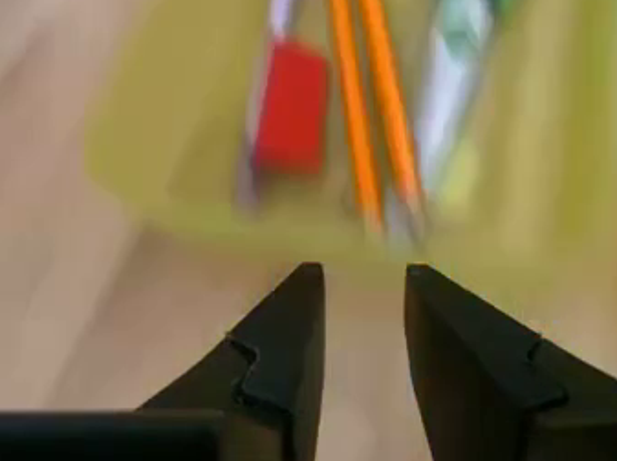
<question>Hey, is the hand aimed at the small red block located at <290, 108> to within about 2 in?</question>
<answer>Yes</answer>
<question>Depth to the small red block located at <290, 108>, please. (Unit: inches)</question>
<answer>Roughly 7.4 in</answer>
